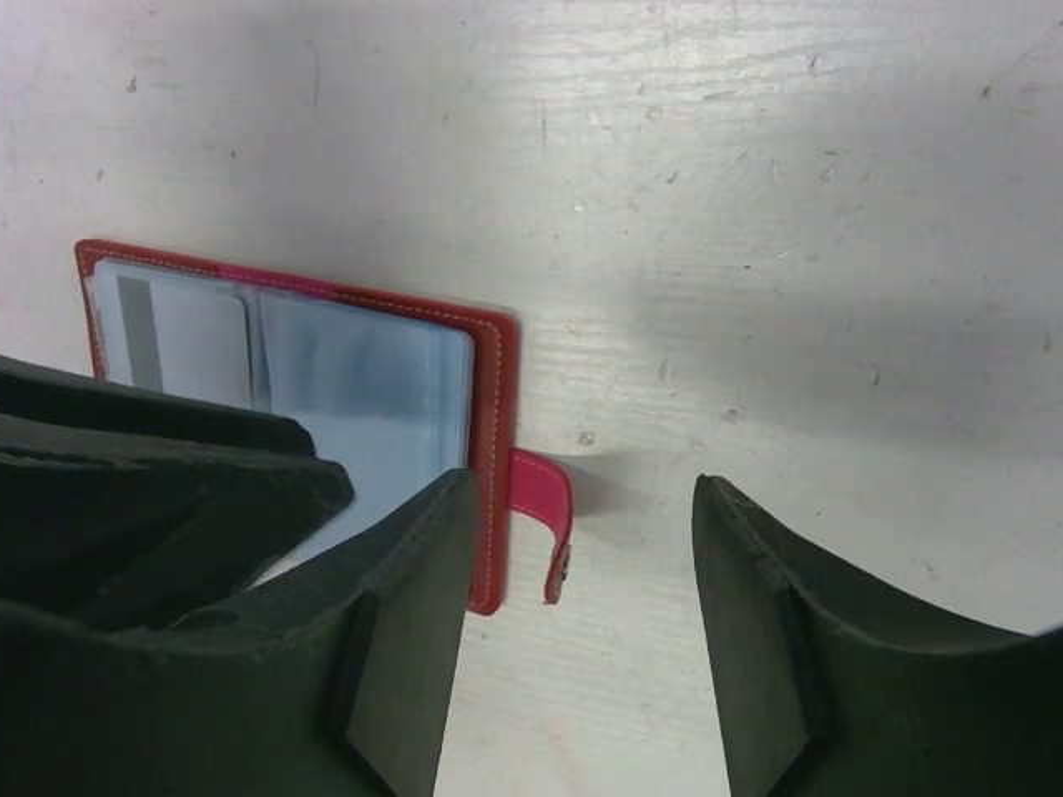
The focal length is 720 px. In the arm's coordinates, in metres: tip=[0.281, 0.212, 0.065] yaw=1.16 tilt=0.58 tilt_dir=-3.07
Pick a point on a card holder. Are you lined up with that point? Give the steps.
Card holder: pixel (359, 361)
Where the gripper would land: (646, 390)
Offset right in the picture ≈ -0.088 m
Offset up in the picture ≈ 0.002 m
Picture right, in the arm's axes = (cos(yaw), sin(yaw)) = (cos(1.16), sin(1.16)) = (0.399, 0.917)
Picture up, in the arm's axes = (-sin(yaw), cos(yaw)) = (-0.917, 0.399)
Move = offset right × picture right + offset up × picture up = -0.088 × (0.399, 0.917) + 0.002 × (-0.917, 0.399) = (-0.037, -0.080) m
Target = tip + move = (0.281, 0.212) + (-0.037, -0.080) = (0.244, 0.132) m
Length of the move = √((-0.037)² + (-0.080)²) = 0.088 m
Lined up (within 0.02 m)? 0.088 ≥ 0.02, so no
